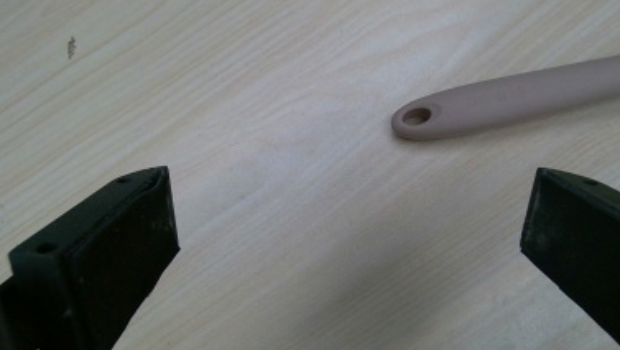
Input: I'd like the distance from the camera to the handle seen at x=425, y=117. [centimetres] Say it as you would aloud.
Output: seventeen centimetres
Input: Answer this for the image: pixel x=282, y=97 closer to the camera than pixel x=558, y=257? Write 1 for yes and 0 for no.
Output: 0
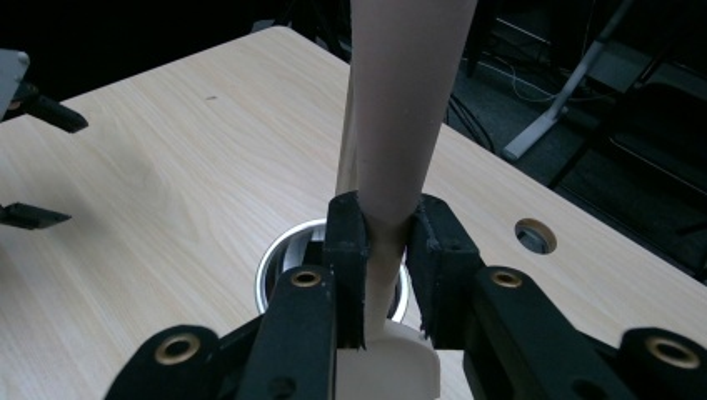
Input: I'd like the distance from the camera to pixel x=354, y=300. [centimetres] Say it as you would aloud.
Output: eight centimetres
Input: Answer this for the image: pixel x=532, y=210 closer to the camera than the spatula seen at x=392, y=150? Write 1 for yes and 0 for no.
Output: 0
